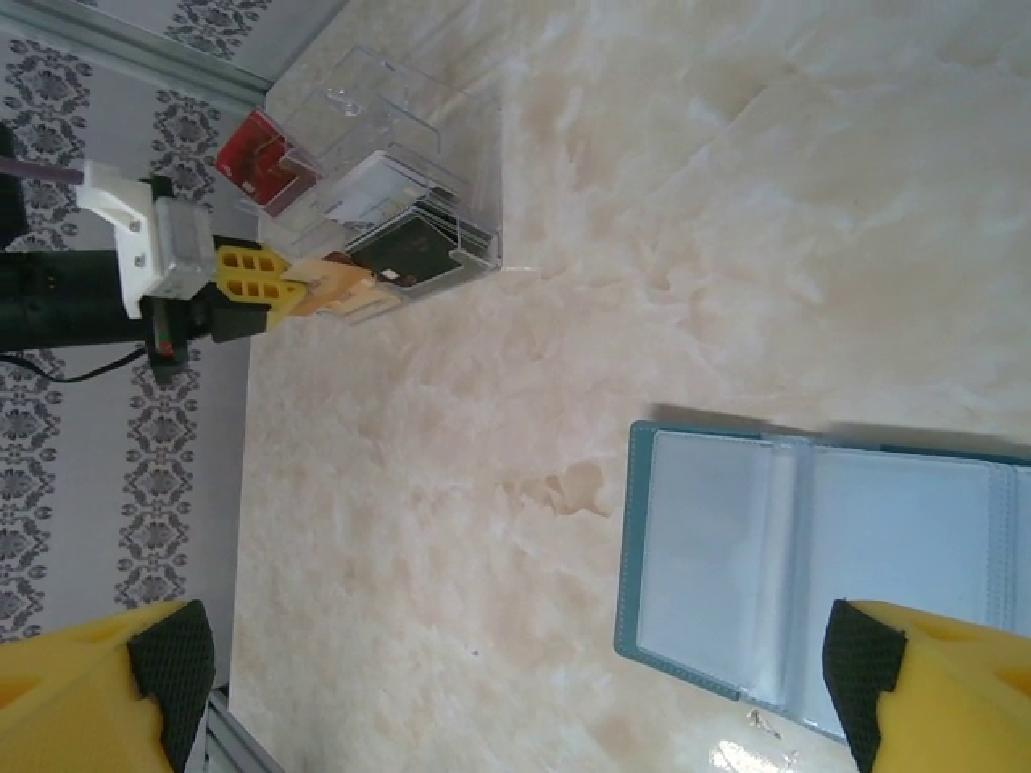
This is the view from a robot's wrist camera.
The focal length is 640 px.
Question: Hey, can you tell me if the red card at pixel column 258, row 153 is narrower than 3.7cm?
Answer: no

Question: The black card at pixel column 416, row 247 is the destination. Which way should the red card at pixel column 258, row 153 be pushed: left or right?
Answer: right

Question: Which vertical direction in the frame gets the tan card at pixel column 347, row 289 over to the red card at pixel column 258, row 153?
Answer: up

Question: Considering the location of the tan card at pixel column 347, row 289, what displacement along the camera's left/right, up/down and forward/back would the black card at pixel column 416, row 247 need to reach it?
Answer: 6.0cm left / 1.4cm down / 7.0cm forward

